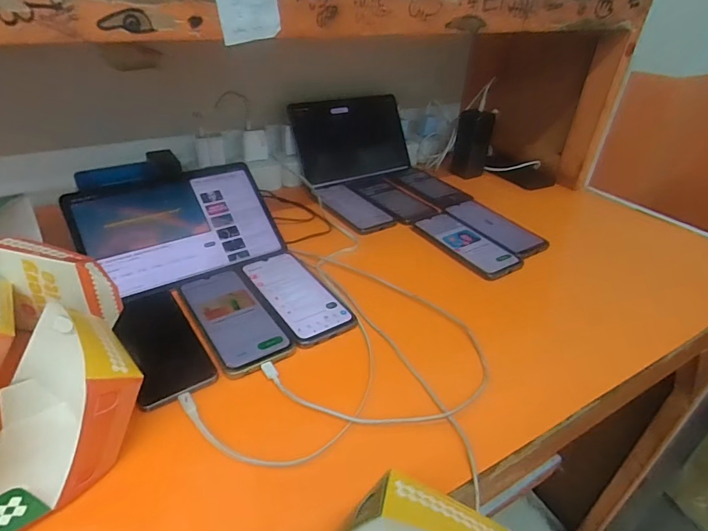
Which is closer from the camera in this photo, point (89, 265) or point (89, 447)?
point (89, 447)

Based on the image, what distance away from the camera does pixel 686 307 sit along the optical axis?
70.1 centimetres

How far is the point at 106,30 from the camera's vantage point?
371 millimetres

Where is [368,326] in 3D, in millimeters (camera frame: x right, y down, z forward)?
(16, 71, 512)

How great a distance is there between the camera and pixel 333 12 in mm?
462

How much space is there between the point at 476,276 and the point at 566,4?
0.402 metres

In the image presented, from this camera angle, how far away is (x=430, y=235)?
674 millimetres

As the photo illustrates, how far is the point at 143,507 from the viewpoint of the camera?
33.6 centimetres

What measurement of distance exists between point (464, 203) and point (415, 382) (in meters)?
0.419

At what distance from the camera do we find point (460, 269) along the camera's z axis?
24.75 inches

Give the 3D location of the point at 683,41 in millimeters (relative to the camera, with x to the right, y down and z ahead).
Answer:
(817, -559, 1121)

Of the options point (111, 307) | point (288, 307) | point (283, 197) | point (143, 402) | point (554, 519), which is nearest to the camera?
point (143, 402)

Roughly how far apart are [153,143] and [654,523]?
135.5 centimetres

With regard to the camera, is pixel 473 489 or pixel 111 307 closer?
pixel 473 489

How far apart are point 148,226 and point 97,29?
25.2 cm

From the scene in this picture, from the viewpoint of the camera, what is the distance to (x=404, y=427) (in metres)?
0.405

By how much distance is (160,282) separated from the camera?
1.770 feet

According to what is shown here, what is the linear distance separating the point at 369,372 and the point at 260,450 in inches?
5.35

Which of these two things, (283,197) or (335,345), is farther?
(283,197)

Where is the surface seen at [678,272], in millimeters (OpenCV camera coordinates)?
(517, 12, 718)

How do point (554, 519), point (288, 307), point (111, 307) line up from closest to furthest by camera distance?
point (111, 307) → point (288, 307) → point (554, 519)

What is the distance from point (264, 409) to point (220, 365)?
0.236 ft

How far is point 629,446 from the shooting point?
892mm
